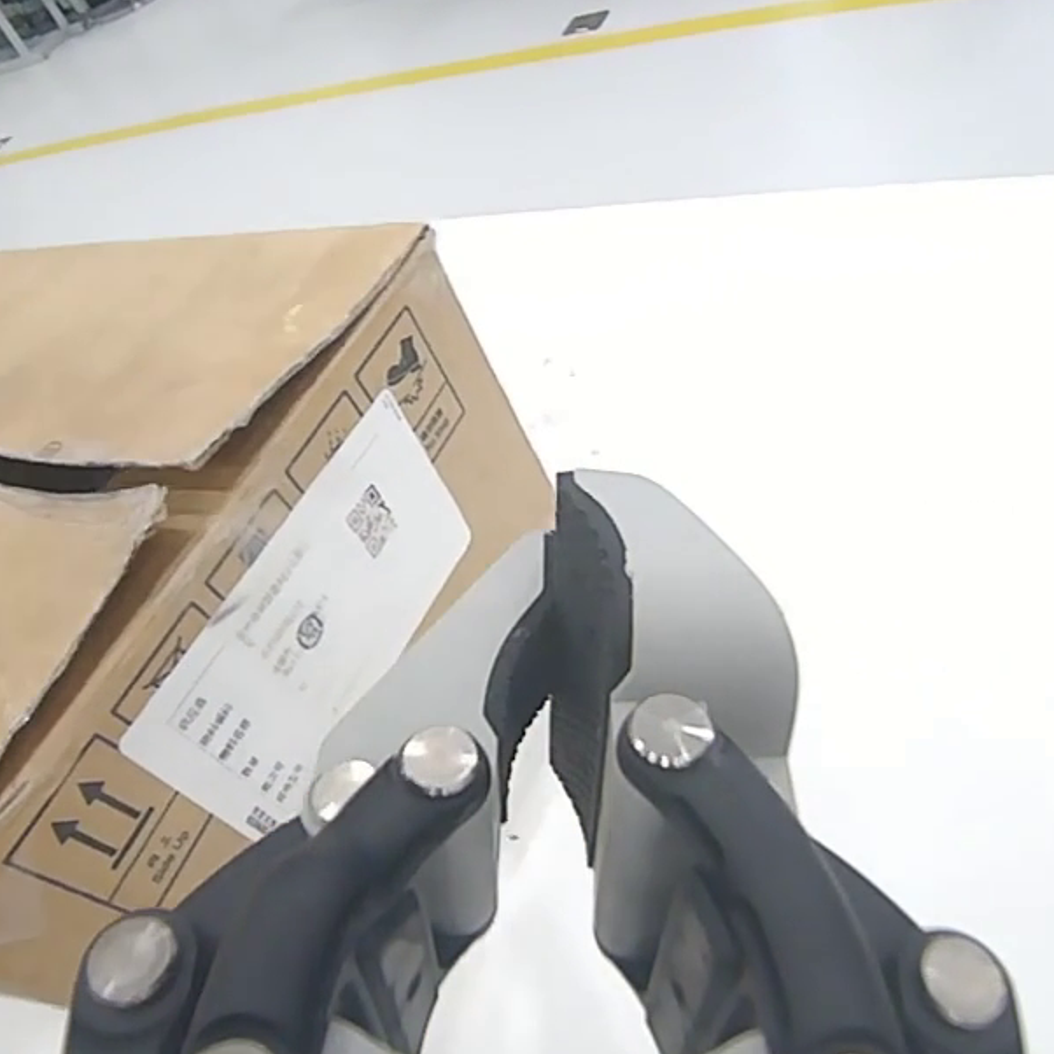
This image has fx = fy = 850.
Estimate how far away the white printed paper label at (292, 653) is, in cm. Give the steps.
Real span ≈ 12.5 cm
Edge pixels: (189, 799), (429, 463)
Span in pixels = √((429 − 189)² + (799 − 463)²) = 413 px
Distance = focal length × real span / span in pixels = 850 × 12.5 / 413 = 25.7 cm
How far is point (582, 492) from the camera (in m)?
0.12
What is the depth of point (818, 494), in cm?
35.8
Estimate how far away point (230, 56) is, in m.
3.00
